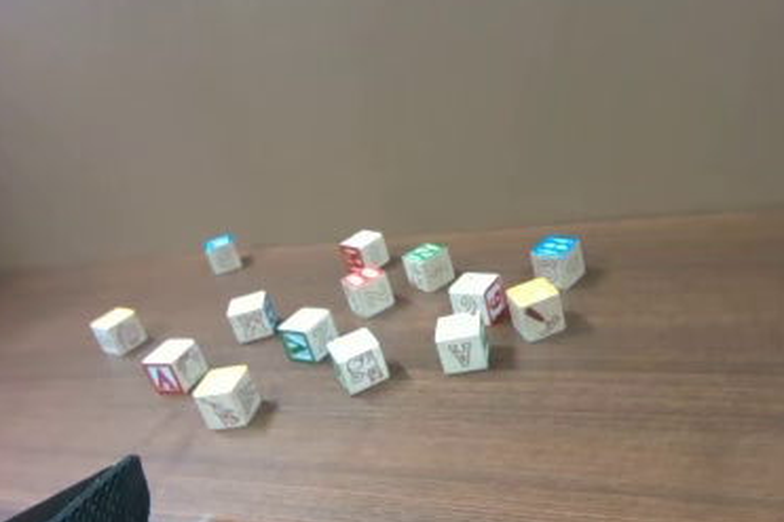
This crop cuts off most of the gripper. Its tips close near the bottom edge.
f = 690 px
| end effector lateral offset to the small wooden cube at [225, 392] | Left by 6.7 in |
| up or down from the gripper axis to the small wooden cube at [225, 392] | Down |
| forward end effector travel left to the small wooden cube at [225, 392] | 11.7 in |
